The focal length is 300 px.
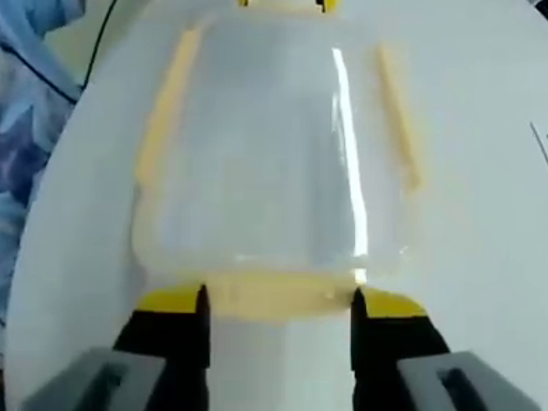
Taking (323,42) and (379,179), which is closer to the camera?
(379,179)

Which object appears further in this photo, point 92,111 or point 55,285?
point 92,111

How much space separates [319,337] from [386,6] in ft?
1.531

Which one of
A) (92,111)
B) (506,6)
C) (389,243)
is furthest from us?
(506,6)

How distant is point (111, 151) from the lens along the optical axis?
22.4 centimetres

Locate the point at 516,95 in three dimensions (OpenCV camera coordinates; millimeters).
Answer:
(361, -146, 303)

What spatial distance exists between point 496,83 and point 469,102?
106 mm

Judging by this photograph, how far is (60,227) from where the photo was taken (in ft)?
0.633

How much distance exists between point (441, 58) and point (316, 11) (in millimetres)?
184

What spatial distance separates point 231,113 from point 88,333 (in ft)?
0.683

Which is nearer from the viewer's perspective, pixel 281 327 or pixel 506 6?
pixel 281 327

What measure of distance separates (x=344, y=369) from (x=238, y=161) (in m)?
0.167

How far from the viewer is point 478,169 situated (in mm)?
241

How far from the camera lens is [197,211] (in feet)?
0.660

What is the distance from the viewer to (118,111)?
243 millimetres

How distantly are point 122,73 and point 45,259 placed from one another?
20.7 cm

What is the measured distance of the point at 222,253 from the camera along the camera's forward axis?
19.0cm

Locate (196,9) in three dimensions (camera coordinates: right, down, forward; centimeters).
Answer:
(-10.9, -26.1, 32.4)

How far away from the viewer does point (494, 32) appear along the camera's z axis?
0.389 m

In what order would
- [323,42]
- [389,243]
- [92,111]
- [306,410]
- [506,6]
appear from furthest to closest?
[506,6] → [323,42] → [92,111] → [389,243] → [306,410]

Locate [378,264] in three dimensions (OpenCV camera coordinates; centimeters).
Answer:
(7.4, 4.4, 20.0)

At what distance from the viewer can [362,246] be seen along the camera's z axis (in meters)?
0.202

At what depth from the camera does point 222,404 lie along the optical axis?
15.5cm
